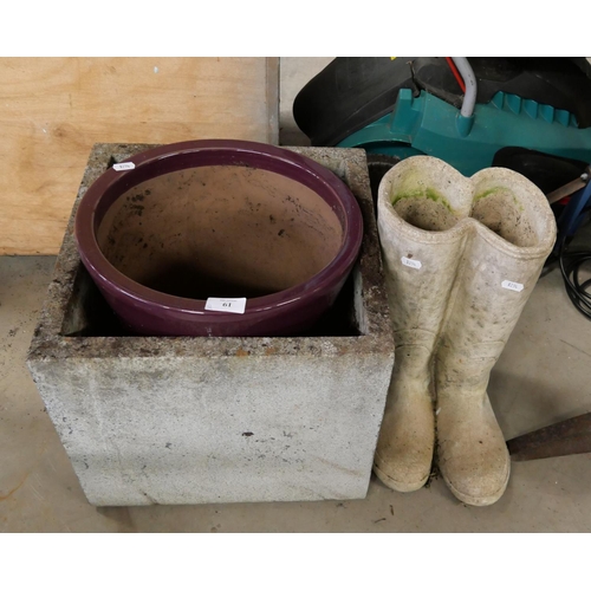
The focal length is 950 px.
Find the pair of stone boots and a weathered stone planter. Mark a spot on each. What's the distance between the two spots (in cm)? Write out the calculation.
Pair of stone boots: at (454, 317), depth ≈ 110.3 cm
Weathered stone planter: at (215, 389), depth ≈ 94.3 cm
Difference across the image ≈ 27.2 cm
Depth difference = 110.3 - 94.3 = 16.0 cm
Distance = √(difference across the image² + depth difference²) = √(27.2² + 16.0²) = 31.6 cm
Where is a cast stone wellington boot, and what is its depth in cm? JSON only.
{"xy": [487, 326], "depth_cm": 106.7}
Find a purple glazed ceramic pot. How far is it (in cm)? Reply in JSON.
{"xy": [219, 239], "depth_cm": 114.5}
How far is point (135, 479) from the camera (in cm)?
105.6
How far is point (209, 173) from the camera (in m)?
1.08
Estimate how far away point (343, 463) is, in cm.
105.5
